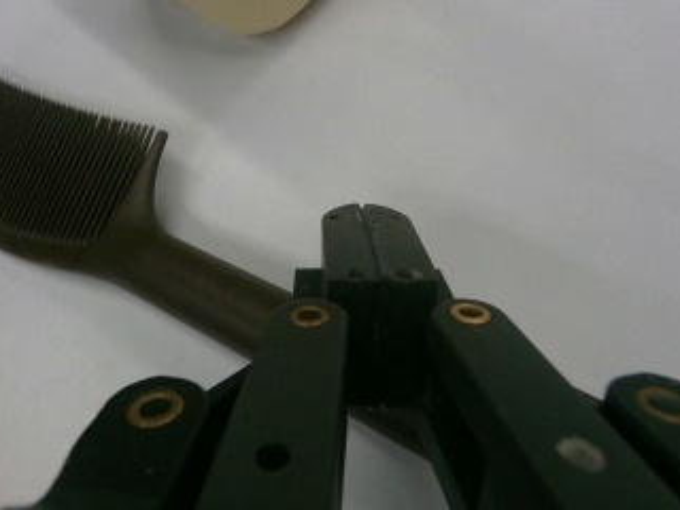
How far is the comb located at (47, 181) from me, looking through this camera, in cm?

Approx. 14.3 cm

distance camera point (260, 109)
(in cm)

Approx. 14.1 cm

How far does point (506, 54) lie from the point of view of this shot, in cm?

Approx. 12.7 cm

